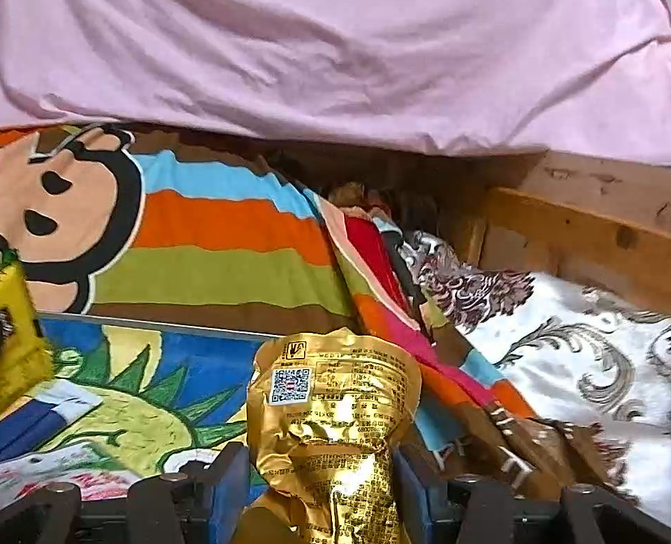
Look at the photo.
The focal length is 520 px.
1. Relative to the camera, is the spot at pixel (56, 13) nearer than the spot at pixel (556, 413)? Answer yes or no.
No.
2. Under 20 cm from the camera, the spot at pixel (668, 228)? Answer yes or no.
No.
3. I need to know: is the spot at pixel (563, 362) nearer the camera than the spot at pixel (397, 480) is? Answer yes or no.
No.
4. Depth-wise, which is further back, the spot at pixel (315, 354) or the spot at pixel (512, 222)?
The spot at pixel (512, 222).
5. If you stretched a string from the spot at pixel (563, 362) straight to the spot at pixel (556, 413), how long would it be? A rough figure will do.
5 cm.
6. The spot at pixel (668, 228) and the spot at pixel (397, 480): distance? A rough figure will do.
48 cm.
